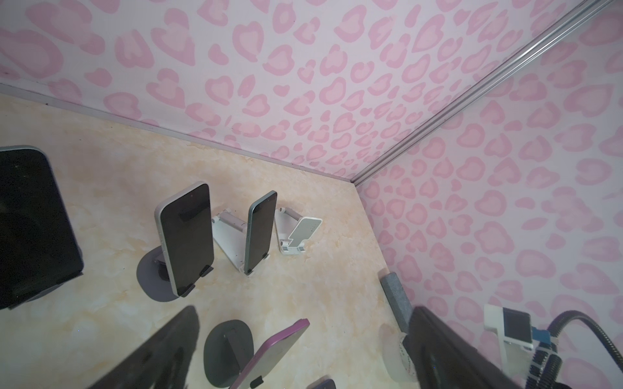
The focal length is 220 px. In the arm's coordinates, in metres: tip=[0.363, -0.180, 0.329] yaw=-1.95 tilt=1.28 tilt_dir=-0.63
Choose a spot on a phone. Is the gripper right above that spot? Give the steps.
Phone: at (185, 212)
Where the gripper would land: (149, 372)
Gap right in the image ≈ -0.046 m, after correcting for the viewing angle (in raw pixels, the point is right of the landing spot)
Gap up in the image ≈ 0.128 m
Image right, in the arm's axes = (cos(yaw), sin(yaw)) = (cos(-1.95), sin(-1.95)) = (-0.370, -0.929)
Image up, in the arm's axes = (-sin(yaw), cos(yaw)) = (0.929, -0.370)
Move = gap right · image right + gap up · image up = -0.046 · (-0.370, -0.929) + 0.128 · (0.929, -0.370) = (0.136, -0.005) m
Target = tip + move = (0.363, -0.180) + (0.136, -0.005) = (0.499, -0.185) m
Distance to move = √(0.136² + (-0.005)²) = 0.136 m
Lined up (within 0.02 m)? 0.136 ≥ 0.02, so no
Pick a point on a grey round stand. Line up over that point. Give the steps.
Grey round stand: at (152, 276)
Where the gripper would land: (149, 372)
Gap right in the image ≈ -0.041 m
Gap up in the image ≈ 0.108 m
Image right, in the arm's axes = (cos(yaw), sin(yaw)) = (cos(-1.95), sin(-1.95)) = (-0.370, -0.929)
Image up, in the arm's axes = (-sin(yaw), cos(yaw)) = (0.929, -0.370)
Move = gap right · image right + gap up · image up = -0.041 · (-0.370, -0.929) + 0.108 · (0.929, -0.370) = (0.116, -0.002) m
Target = tip + move = (0.363, -0.180) + (0.116, -0.002) = (0.479, -0.182) m
Distance to move = √(0.116² + (-0.002)²) = 0.116 m
Lined up to begin with (within 0.02 m)? 0.116 ≥ 0.02, so no
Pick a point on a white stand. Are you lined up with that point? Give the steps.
White stand: at (297, 227)
Where the gripper would land: (149, 372)
Gap right in the image ≈ 0.177 m
Gap up in the image ≈ 0.240 m
Image right, in the arm's axes = (cos(yaw), sin(yaw)) = (cos(-1.95), sin(-1.95)) = (-0.370, -0.929)
Image up, in the arm's axes = (-sin(yaw), cos(yaw)) = (0.929, -0.370)
Move = gap right · image right + gap up · image up = 0.177 · (-0.370, -0.929) + 0.240 · (0.929, -0.370) = (0.157, -0.253) m
Target = tip + move = (0.363, -0.180) + (0.157, -0.253) = (0.520, -0.433) m
Distance to move = √(0.157² + (-0.253)²) = 0.298 m
Lined up (within 0.02 m)? 0.298 ≥ 0.02, so no
